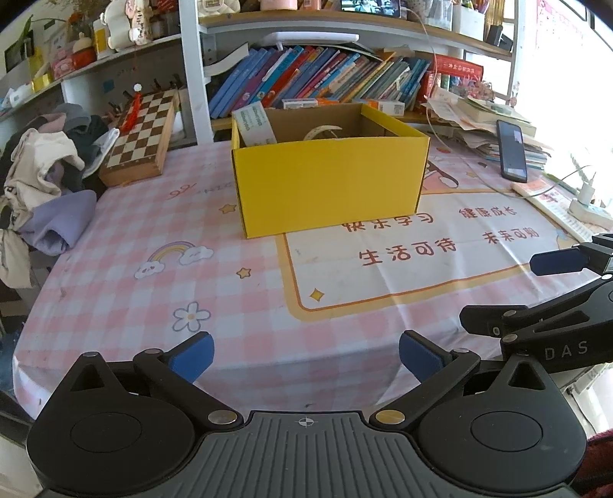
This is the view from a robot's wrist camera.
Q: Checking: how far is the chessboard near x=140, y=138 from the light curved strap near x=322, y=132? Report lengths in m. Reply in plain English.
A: The chessboard near x=140, y=138 and the light curved strap near x=322, y=132 are 0.39 meters apart.
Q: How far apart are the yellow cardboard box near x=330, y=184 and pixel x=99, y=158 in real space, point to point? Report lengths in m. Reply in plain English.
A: Measured point to point, the yellow cardboard box near x=330, y=184 and pixel x=99, y=158 are 0.52 meters apart.
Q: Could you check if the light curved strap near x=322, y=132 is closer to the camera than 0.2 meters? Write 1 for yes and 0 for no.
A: 0
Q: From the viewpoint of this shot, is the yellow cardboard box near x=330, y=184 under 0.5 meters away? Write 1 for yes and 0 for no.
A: 1
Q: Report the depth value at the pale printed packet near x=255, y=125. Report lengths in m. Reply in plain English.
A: From the viewpoint of this photo, the pale printed packet near x=255, y=125 is 0.37 meters away.
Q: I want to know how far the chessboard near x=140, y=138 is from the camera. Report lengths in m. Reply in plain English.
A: The camera is separated from the chessboard near x=140, y=138 by 0.49 meters.
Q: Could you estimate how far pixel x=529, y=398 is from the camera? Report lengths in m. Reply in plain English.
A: The distance from the camera to pixel x=529, y=398 is 0.05 meters.
